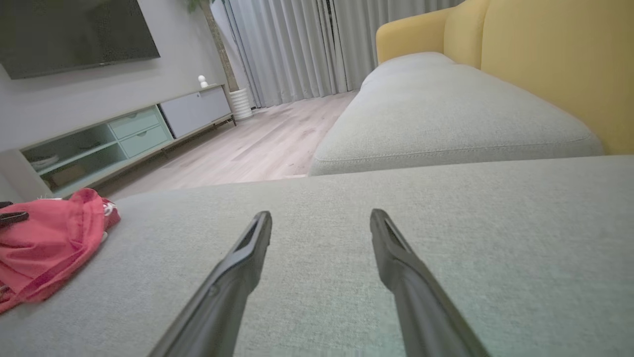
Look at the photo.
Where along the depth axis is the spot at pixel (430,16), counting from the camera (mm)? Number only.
2089
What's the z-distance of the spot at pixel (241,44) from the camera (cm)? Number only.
346.3
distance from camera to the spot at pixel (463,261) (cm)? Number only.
17.5
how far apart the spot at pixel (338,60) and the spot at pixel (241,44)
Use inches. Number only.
56.4
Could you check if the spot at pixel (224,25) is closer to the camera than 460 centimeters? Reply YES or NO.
YES.
